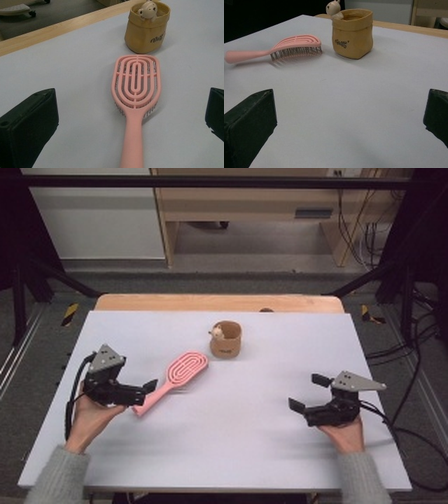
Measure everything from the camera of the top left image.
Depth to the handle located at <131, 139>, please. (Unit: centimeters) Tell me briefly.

The estimated depth of the handle located at <131, 139> from the camera is 18.0 centimeters.

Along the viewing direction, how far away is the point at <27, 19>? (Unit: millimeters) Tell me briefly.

The camera is separated from the point at <27, 19> by 1640 millimeters.

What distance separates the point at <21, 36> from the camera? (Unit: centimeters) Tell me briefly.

The estimated depth of the point at <21, 36> from the camera is 40.2 centimeters.

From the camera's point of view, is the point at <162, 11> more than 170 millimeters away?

yes

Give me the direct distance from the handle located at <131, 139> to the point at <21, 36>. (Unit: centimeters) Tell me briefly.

The 3D distance between the handle located at <131, 139> and the point at <21, 36> comes to 39.2 centimeters.

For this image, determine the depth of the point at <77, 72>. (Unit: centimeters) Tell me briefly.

Measured from the camera, the point at <77, 72> is 28.9 centimeters away.

